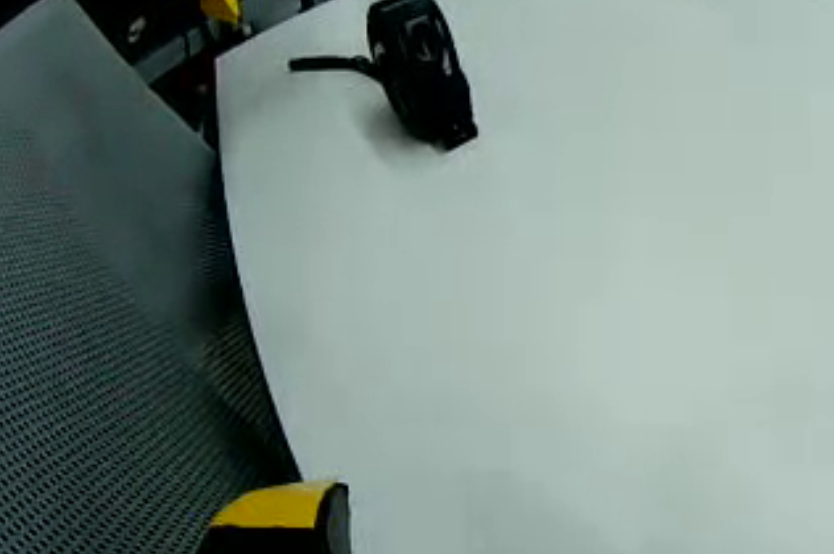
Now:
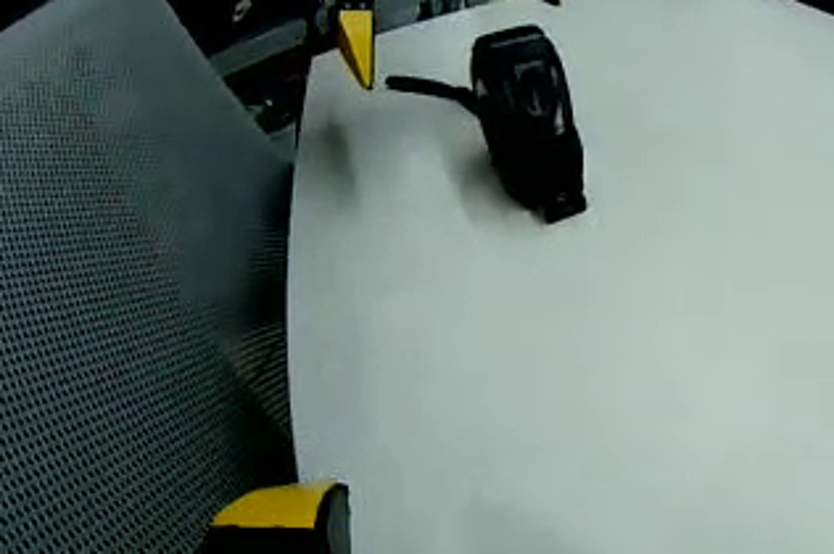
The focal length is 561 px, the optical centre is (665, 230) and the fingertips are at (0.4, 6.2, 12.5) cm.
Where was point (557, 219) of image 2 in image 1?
[454, 146]
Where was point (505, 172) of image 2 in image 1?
[405, 115]
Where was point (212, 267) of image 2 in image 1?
[169, 275]
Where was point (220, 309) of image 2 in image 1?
[181, 316]
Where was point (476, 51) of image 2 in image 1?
[370, 17]
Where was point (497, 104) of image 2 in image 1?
[392, 56]
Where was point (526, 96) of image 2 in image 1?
[416, 46]
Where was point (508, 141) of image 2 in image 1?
[404, 86]
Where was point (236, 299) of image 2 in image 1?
[194, 304]
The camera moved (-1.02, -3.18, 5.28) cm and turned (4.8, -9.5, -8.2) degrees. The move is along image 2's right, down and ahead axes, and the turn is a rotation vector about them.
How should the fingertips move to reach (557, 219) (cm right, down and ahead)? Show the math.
Same point in image 1: (454, 146)
Lens distortion: too large to triangulate
Estimated depth ~ 29.7 cm
Right of the camera = (x - centre x) * depth / focal length = (557 - 665) * 29.7 / 561 = -5.7 cm
Down from the camera = (y - centre y) * depth / focal length = (219 - 230) * 29.7 / 561 = -0.6 cm
From the fingertips = (right, down, depth) - fingertips = (-5.7, -0.6, 29.7) - (0.4, 6.2, 12.5) = (-6.1, -6.8, 17.2) cm
Between the fingers? no
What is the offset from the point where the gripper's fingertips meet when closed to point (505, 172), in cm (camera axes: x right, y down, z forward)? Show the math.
Same point in image 1: (405, 115)
Lens distortion: too large to triangulate
Estimated depth ~ 30.4 cm
Right of the camera ~ -9.0 cm
Down from the camera ~ -3.3 cm
From the fingertips = (right, down, depth) - fingertips = (-9.0, -3.3, 30.4) - (0.4, 6.2, 12.5) = (-9.4, -9.5, 17.9) cm
Between the fingers? no
